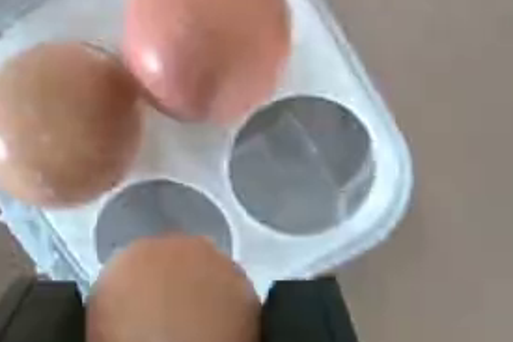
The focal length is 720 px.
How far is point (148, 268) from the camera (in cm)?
13.3
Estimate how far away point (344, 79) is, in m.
0.192
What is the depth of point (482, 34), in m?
0.220
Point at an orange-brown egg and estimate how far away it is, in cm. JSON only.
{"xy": [56, 131], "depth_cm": 16.9}
